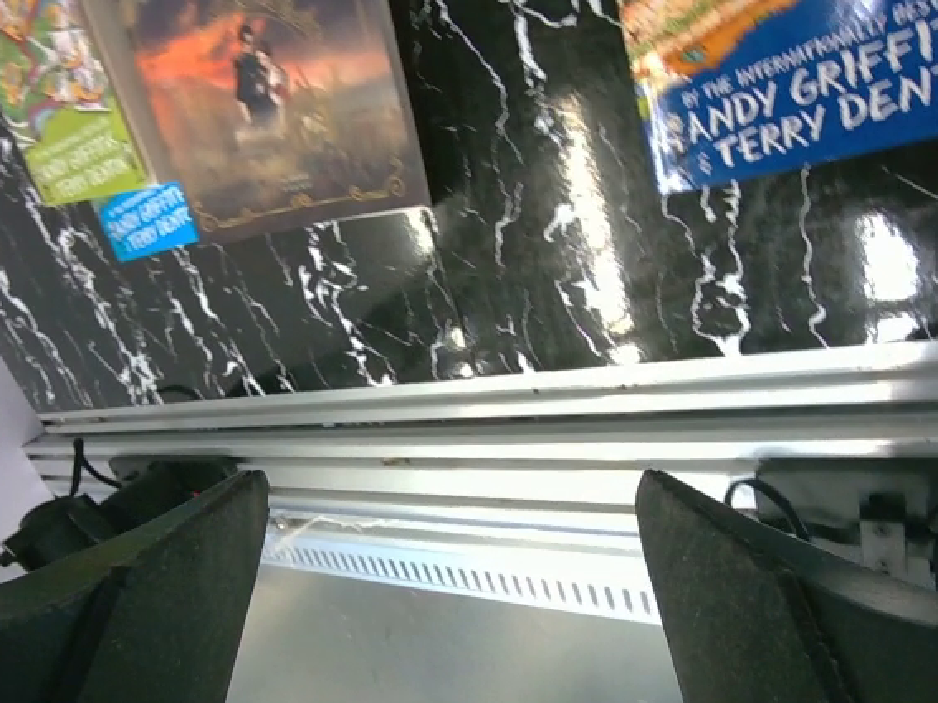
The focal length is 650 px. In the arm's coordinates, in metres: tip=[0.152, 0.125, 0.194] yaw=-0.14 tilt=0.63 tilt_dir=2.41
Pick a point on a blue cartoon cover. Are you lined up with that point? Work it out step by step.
Blue cartoon cover: pixel (751, 86)
Where the gripper would land if lowered vertically: (670, 262)
Error right in the picture ≈ 0.024 m
Error up in the picture ≈ 0.073 m
Picture right, in the arm's axes = (cos(yaw), sin(yaw)) = (cos(-0.14), sin(-0.14)) = (0.990, -0.140)
Picture up, in the arm's axes = (-sin(yaw), cos(yaw)) = (0.140, 0.990)
Move = error right × picture right + error up × picture up = 0.024 × (0.990, -0.140) + 0.073 × (0.140, 0.990) = (0.034, 0.069) m
Target = tip + move = (0.152, 0.125) + (0.034, 0.069) = (0.186, 0.194) m
Length of the move = √(0.034² + 0.069²) = 0.077 m
Lined up (within 0.02 m)? 0.077 ≥ 0.02, so no
